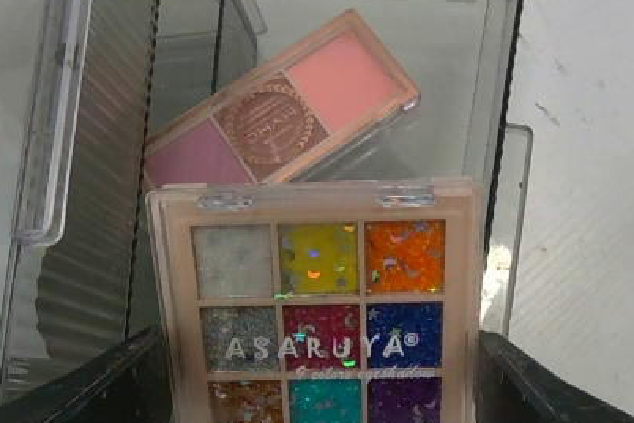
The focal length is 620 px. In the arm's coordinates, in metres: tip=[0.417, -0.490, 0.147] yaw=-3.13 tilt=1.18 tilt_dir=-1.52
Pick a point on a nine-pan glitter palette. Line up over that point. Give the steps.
Nine-pan glitter palette: pixel (314, 341)
Where the gripper would land: (323, 345)
Error right in the image: about -0.002 m
Error up in the image: about 0.000 m
Image right, in the arm's axes = (cos(yaw), sin(yaw)) = (cos(-3.13), sin(-3.13)) = (-1.000, -0.012)
Image up, in the arm's axes = (-sin(yaw), cos(yaw)) = (0.012, -1.000)
Move = error right * image right + error up * image up = -0.002 * (-1.000, -0.012) + 0.000 * (0.012, -1.000) = (0.002, 0.000) m
Target = tip + move = (0.417, -0.490) + (0.002, 0.000) = (0.419, -0.490) m
Distance to move = sqrt(0.002^2 + 0.000^2) = 0.002 m
Lined up already (within 0.02 m)? 0.002 < 0.02, so yes
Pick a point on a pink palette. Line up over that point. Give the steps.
Pink palette: pixel (287, 112)
Where the gripper would land: (323, 345)
Error right in the image: about -0.023 m
Error up in the image: about 0.097 m
Image right, in the arm's axes = (cos(yaw), sin(yaw)) = (cos(-3.13), sin(-3.13)) = (-1.000, -0.012)
Image up, in the arm's axes = (-sin(yaw), cos(yaw)) = (0.012, -1.000)
Move = error right * image right + error up * image up = -0.023 * (-1.000, -0.012) + 0.097 * (0.012, -1.000) = (0.024, -0.097) m
Target = tip + move = (0.417, -0.490) + (0.024, -0.097) = (0.441, -0.587) m
Distance to move = sqrt(0.024^2 + (-0.097)^2) = 0.100 m
Lined up already (within 0.02 m)? 0.100 >= 0.02, so no
